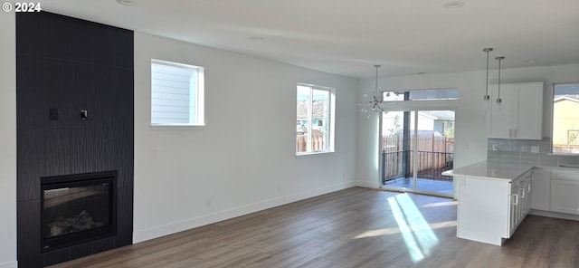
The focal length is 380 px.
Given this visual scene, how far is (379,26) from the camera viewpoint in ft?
13.6

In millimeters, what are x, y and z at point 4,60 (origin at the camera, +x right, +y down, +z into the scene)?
(-2616, -676, 3514)

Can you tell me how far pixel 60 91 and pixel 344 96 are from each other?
5.84 m

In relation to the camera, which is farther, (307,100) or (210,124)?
(307,100)

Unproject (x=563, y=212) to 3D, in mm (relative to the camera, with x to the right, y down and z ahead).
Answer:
(4330, 1238, 6066)

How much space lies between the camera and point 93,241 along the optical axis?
4.29 meters

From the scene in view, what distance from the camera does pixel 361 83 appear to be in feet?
29.2

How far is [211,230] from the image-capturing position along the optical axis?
5.22 metres

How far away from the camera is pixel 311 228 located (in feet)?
17.7

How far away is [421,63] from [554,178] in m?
2.78

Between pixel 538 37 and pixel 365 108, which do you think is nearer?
pixel 538 37

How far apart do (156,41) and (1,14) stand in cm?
162

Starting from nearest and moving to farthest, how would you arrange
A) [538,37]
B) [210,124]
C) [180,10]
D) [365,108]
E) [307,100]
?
[180,10], [538,37], [210,124], [307,100], [365,108]

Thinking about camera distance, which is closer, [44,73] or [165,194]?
[44,73]

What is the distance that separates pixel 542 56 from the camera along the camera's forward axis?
575 centimetres

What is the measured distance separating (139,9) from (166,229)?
109 inches

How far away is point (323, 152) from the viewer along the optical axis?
7.95 meters

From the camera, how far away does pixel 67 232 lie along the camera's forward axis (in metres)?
4.09

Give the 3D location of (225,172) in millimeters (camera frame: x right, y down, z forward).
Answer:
(-962, 580, 5785)

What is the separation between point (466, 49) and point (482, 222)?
91.6 inches

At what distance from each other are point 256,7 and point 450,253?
11.3 ft

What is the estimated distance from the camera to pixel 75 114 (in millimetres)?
4051

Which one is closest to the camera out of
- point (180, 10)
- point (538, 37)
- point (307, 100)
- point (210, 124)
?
point (180, 10)
